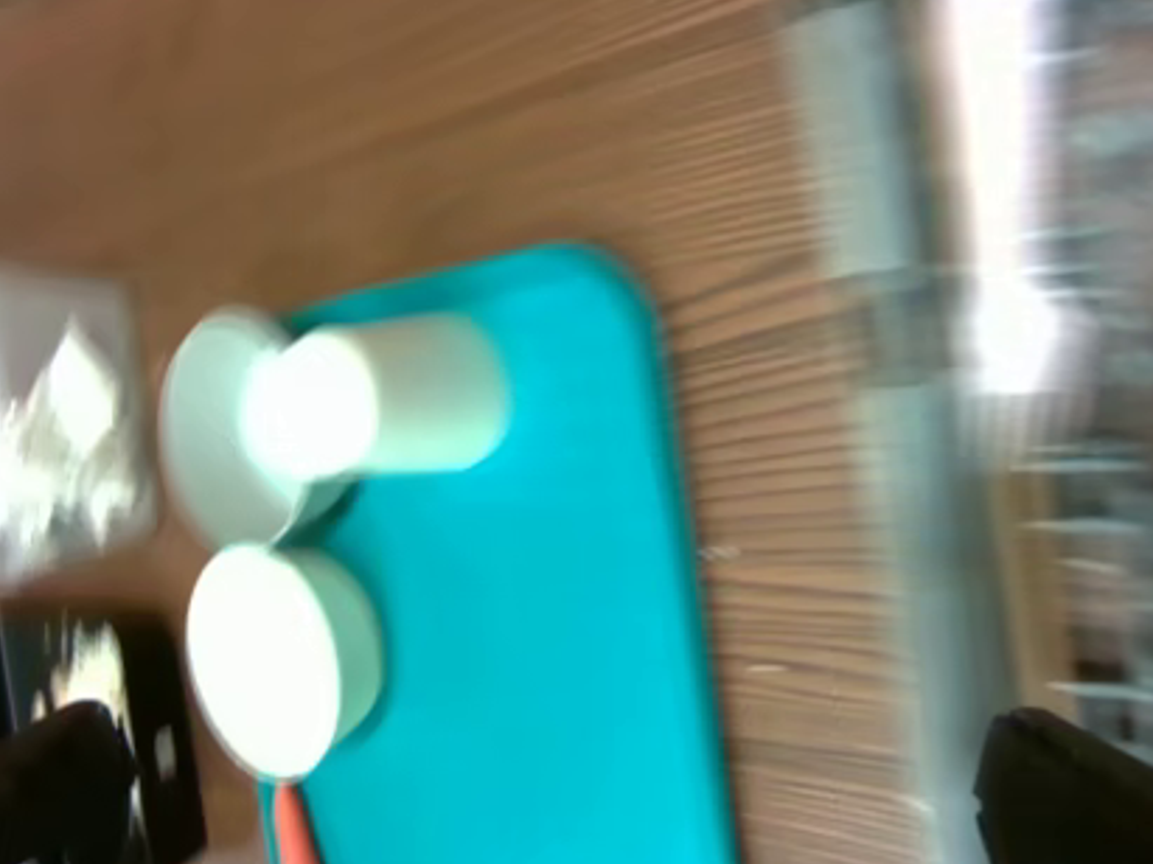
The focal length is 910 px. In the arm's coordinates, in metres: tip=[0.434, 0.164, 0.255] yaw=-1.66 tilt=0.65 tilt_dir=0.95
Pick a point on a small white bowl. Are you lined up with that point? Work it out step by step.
Small white bowl: pixel (284, 624)
Where the gripper would land if lowered straight down: (970, 449)
Gap right in the image ≈ -0.333 m
Gap up in the image ≈ -0.123 m
Image right, in the arm's axes = (cos(yaw), sin(yaw)) = (cos(-1.66), sin(-1.66)) = (-0.089, -0.996)
Image up, in the arm's axes = (-sin(yaw), cos(yaw)) = (0.996, -0.089)
Move = gap right · image right + gap up · image up = -0.333 · (-0.089, -0.996) + (-0.123) · (0.996, -0.089) = (-0.093, 0.343) m
New position = tip + move = (0.434, 0.164) + (-0.093, 0.343) = (0.341, 0.507) m
Length of the move = √((-0.093)² + 0.343²) = 0.355 m
Lined up (within 0.02 m)? 0.355 ≥ 0.02, so no
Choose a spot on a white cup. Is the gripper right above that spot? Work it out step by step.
White cup: pixel (377, 396)
Where the gripper would land if lowered straight down: (970, 449)
Gap right in the image ≈ -0.205 m
Gap up in the image ≈ 0.012 m
Image right, in the arm's axes = (cos(yaw), sin(yaw)) = (cos(-1.66), sin(-1.66)) = (-0.089, -0.996)
Image up, in the arm's axes = (-sin(yaw), cos(yaw)) = (0.996, -0.089)
Move = gap right · image right + gap up · image up = -0.205 · (-0.089, -0.996) + 0.012 · (0.996, -0.089) = (0.030, 0.203) m
New position = tip + move = (0.434, 0.164) + (0.030, 0.203) = (0.464, 0.367) m
Length of the move = √(0.030² + 0.203²) = 0.205 m
Lined up (within 0.02 m)? 0.205 ≥ 0.02, so no
